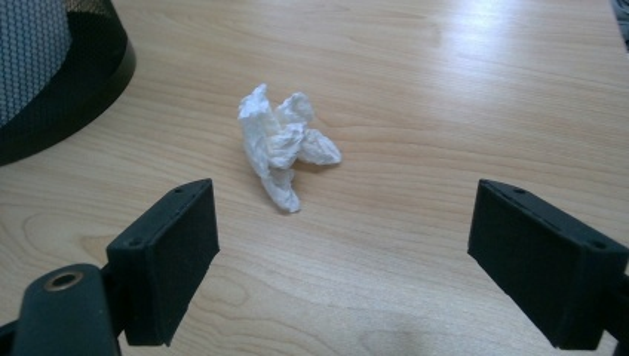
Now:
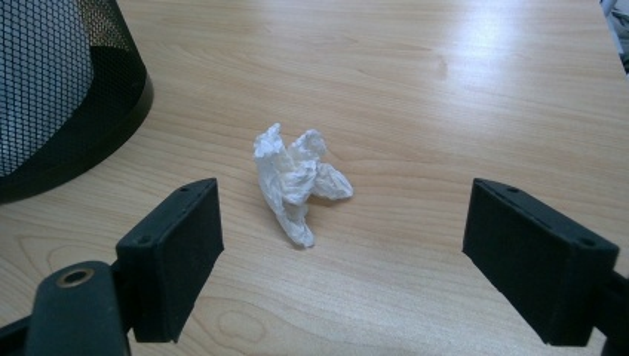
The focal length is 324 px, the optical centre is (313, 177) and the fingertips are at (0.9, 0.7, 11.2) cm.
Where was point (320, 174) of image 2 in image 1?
[307, 139]
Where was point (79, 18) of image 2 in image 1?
out of view
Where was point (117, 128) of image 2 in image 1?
[97, 95]
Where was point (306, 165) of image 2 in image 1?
[292, 127]
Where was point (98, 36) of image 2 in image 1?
[76, 1]
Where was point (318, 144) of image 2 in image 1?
[305, 108]
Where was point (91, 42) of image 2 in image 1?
[68, 8]
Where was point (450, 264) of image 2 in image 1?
[439, 228]
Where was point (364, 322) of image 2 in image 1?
[349, 286]
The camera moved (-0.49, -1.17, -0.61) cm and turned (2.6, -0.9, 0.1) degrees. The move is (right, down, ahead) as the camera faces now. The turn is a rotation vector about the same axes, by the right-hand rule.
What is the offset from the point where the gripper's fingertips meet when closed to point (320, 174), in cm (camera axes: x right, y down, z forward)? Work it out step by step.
Same point in image 1: (307, 139)
Lens distortion: small
Corrected for the turn = (307, 139) rotated by (-2.6, 0.9, -0.1) degrees = (312, 154)
Shift in y = 154 - 174 = -20 px
Pixels from centre = 154 - 177 = -23 px
Depth = (focal length * move down - pixels from centre * move ahead) / shift = (324 * (-1.17) - (-23) * (-0.61)) / (-20) = (-379.08 - 14.03) / (-20) = -393.11 / (-20) = 19.7 cm
Right of the camera = (x - centre x) * depth / focal length = (320 - 313) * 19.7 / 324 = 0.4 cm
Down from the camera = (y - centre y) * depth / focal length = (174 - 177) * 19.7 / 324 = -0.2 cm
Offset = (right, down, depth) - fingertips = (0.4, -0.2, 19.7) - (0.9, 0.7, 11.2) = (-0.5, -0.9, 8.5) cm
Between the fingers? no
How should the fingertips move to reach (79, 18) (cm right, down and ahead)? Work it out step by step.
Same point in image 1: out of view, so can't triangulate
Depth by eye: about 23.6 cm
Right of the camera: about -17.3 cm
Down from the camera: about -11.7 cm
Offset = (right, down, depth) - fingertips = (-17.3, -11.7, 23.6) - (0.9, 0.7, 11.2) = (-18.2, -12.4, 12.4) cm
Between the fingers? no
